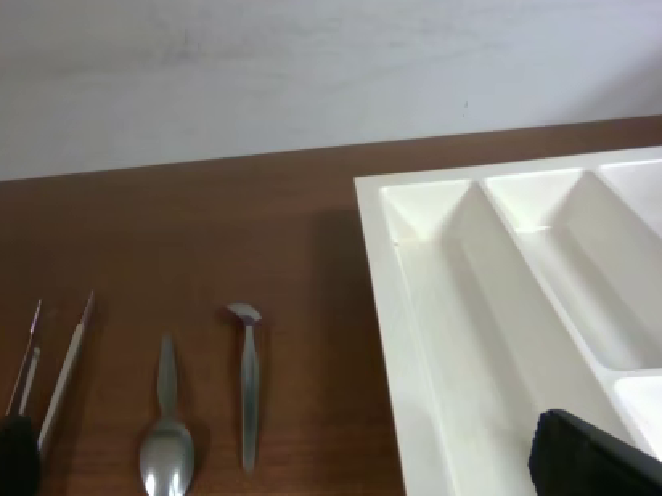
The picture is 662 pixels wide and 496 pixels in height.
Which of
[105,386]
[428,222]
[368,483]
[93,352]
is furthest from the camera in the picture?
[428,222]

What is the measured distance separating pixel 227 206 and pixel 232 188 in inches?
1.48

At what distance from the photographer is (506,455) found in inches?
10.64

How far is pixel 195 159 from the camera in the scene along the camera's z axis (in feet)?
2.028

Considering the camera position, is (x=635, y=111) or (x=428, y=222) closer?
(x=428, y=222)

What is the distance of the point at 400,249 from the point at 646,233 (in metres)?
0.165

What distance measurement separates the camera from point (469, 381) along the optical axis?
312mm

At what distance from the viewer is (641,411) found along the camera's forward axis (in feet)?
0.803

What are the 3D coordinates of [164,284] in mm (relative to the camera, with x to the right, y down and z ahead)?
(-133, 30, 408)

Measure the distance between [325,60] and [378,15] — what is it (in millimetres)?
70

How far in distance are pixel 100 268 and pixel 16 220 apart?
168 millimetres

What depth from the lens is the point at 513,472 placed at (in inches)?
10.33

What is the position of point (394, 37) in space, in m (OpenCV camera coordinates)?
(0.065, -0.221, 0.558)

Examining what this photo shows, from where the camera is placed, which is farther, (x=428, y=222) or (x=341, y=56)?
(x=341, y=56)

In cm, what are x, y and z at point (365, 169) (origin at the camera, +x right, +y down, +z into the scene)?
(3.5, -8.2, 55.4)

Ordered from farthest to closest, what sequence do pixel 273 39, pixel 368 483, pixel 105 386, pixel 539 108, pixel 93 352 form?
pixel 539 108 → pixel 273 39 → pixel 93 352 → pixel 105 386 → pixel 368 483

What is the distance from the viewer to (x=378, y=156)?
0.579 metres

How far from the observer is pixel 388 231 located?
362mm

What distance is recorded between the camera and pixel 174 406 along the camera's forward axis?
303 millimetres

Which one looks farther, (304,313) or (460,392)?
(304,313)

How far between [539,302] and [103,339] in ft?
0.942

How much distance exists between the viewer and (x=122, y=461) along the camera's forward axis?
10.77 inches

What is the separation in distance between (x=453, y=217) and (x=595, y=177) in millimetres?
106
